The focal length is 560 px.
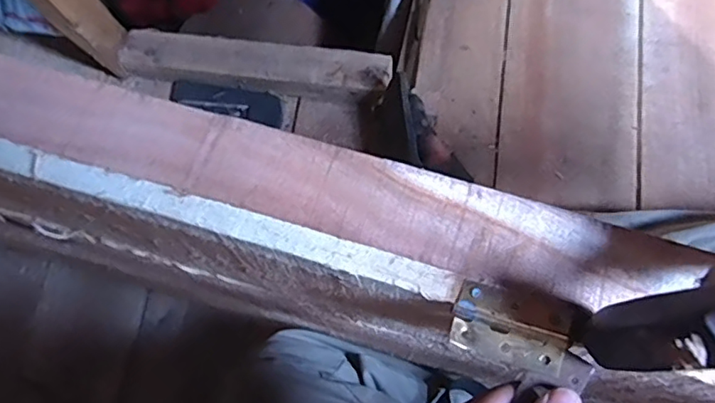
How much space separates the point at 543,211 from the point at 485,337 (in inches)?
2.66

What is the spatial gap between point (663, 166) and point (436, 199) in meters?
0.535

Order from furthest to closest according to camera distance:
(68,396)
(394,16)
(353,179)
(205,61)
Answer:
(394,16)
(205,61)
(68,396)
(353,179)

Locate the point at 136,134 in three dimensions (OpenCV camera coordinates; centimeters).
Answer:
(-10.9, -3.2, 29.3)

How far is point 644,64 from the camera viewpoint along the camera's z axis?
726mm

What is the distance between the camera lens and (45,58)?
0.826 meters

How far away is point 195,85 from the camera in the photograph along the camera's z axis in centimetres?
78.7

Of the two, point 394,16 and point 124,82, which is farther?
point 394,16

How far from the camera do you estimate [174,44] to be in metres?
0.776

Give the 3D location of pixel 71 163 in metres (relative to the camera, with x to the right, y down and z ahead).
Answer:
(-0.139, -0.018, 0.291)

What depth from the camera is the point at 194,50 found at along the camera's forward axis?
76.6 cm

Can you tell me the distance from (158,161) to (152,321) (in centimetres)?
45.9

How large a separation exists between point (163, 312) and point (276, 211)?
0.478 metres

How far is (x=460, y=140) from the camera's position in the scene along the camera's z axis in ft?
2.368

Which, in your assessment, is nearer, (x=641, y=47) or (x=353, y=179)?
(x=353, y=179)

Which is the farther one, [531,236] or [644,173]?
[644,173]

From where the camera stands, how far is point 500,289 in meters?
0.249

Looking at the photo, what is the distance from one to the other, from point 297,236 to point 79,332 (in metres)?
0.540

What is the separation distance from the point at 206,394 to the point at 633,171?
0.576 meters

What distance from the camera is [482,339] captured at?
0.240m

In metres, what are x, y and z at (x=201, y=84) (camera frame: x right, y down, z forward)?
(-0.205, -0.154, 0.787)

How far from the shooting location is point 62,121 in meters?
0.299

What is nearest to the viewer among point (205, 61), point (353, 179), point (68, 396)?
point (353, 179)
